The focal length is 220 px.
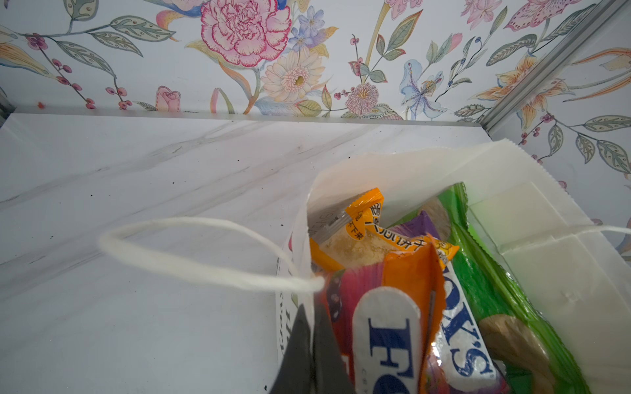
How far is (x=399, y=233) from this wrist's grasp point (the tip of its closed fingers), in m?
0.12

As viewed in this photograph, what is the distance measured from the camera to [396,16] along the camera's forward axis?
1.458ft

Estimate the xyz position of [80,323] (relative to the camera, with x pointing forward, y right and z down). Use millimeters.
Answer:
(265, -279, 149)

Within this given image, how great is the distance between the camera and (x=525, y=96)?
25.07 inches

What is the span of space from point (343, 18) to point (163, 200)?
1.482 feet

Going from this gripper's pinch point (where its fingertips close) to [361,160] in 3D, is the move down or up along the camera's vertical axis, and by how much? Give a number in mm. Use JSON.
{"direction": "up", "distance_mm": 71}

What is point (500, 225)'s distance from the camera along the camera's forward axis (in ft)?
0.57

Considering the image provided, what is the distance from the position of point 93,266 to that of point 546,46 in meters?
1.03

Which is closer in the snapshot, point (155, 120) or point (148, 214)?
point (148, 214)

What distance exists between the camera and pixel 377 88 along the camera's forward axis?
1.863ft

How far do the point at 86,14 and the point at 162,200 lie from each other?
0.29m

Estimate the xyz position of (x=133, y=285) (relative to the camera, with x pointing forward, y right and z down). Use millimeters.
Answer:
(296, -240, 118)

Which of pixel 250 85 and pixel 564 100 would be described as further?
pixel 564 100

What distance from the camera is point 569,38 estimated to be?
1.781 ft

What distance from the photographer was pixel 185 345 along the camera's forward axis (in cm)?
27.5

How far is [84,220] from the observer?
1.065 feet

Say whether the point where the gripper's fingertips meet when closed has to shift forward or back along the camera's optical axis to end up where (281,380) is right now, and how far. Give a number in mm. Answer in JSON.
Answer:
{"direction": "back", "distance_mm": 34}

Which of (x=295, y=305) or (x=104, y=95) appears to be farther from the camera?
(x=104, y=95)

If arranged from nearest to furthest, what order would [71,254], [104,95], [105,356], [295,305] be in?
1. [295,305]
2. [105,356]
3. [71,254]
4. [104,95]

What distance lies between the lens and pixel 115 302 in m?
0.28

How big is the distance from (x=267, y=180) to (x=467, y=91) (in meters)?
0.63

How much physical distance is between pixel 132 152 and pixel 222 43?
248 millimetres

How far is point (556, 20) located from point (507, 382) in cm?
74.2

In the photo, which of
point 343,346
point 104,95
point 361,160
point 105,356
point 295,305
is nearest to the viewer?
point 295,305

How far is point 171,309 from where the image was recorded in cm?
29.1

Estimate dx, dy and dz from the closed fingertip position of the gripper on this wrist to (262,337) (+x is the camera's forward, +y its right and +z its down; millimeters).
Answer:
(202, -67, 132)

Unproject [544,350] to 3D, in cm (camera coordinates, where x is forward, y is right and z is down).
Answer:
(15.2, 15.9, 10.2)
